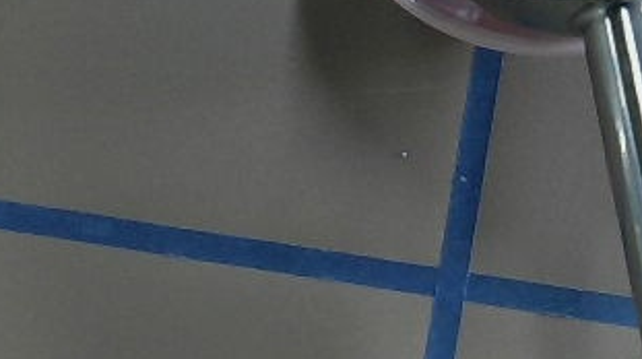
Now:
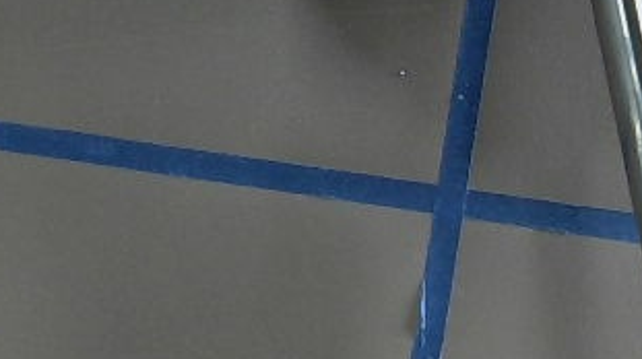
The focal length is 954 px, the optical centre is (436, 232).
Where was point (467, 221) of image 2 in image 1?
[468, 305]
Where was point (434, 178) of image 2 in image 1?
[435, 261]
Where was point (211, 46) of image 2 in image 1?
[211, 125]
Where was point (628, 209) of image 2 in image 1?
[631, 294]
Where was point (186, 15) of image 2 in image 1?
[186, 93]
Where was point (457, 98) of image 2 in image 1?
[459, 179]
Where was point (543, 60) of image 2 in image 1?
[547, 142]
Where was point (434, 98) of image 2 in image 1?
[436, 179]
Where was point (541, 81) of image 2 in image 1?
[544, 163]
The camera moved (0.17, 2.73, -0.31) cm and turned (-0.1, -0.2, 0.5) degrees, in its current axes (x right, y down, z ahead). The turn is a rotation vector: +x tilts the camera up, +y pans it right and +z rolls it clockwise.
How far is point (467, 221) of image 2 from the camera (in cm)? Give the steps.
Same point in image 1: (468, 305)
Lens distortion: small
Corrected for the turn = (468, 305) rotated by (0.1, 0.2, -0.5) degrees = (472, 303)
Shift in y = 303 - 221 = 82 px
Pixels from centre = 303 - 232 = 71 px
Depth = (focal length · move down - pixels from centre · move ahead) / shift = (954 · 2.73 - 71 · (-0.31)) / 82 = (2604.42 - (-22.01)) / 82 = 2626.43 / 82 = 32.0 cm
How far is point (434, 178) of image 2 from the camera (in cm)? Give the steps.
Same point in image 1: (435, 261)
Lens distortion: small
Corrected for the turn = (435, 261) rotated by (0.1, 0.2, -0.5) degrees = (439, 259)
Shift in y = 259 - 178 = 81 px
Pixels from centre = 259 - 232 = 27 px
Depth = (focal length · move down - pixels from centre · move ahead) / shift = (954 · 2.73 - 27 · (-0.31)) / 81 = (2604.42 - (-8.37)) / 81 = 2612.79 / 81 = 32.3 cm
